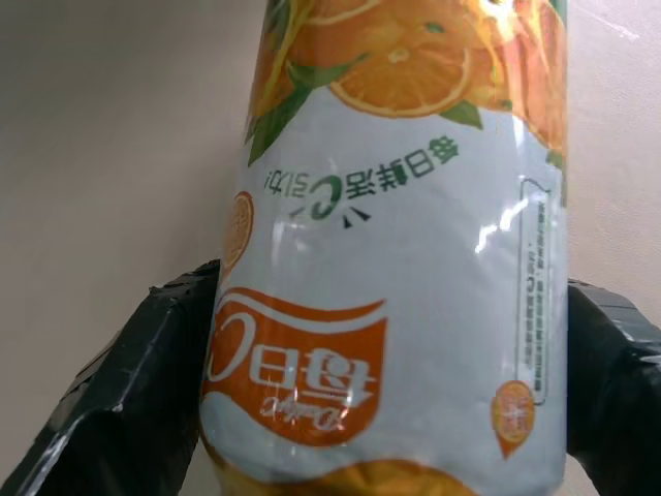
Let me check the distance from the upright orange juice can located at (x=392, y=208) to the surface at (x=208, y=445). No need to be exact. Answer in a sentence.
The 3D distance between the upright orange juice can located at (x=392, y=208) and the surface at (x=208, y=445) comes to 0.05 meters.
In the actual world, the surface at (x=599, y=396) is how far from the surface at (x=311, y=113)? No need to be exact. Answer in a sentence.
Between the surface at (x=599, y=396) and the surface at (x=311, y=113), the distance is 0.06 meters.
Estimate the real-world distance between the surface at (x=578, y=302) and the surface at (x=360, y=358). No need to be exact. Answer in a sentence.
A straight line from the surface at (x=578, y=302) to the surface at (x=360, y=358) would be 0.04 meters long.
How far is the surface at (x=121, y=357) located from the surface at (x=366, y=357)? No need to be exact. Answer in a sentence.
The real-world distance between the surface at (x=121, y=357) and the surface at (x=366, y=357) is approximately 0.04 meters.
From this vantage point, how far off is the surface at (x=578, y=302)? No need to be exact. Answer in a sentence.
The distance from the camera to the surface at (x=578, y=302) is 0.07 meters.
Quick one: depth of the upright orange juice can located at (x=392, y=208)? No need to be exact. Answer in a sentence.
The estimated depth of the upright orange juice can located at (x=392, y=208) from the camera is 0.06 meters.
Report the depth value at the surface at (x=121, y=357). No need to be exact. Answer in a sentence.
From where the picture was taken, the surface at (x=121, y=357) is about 0.06 meters away.
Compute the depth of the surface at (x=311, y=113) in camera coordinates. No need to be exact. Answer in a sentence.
The surface at (x=311, y=113) lies at roughly 0.06 meters from the camera.
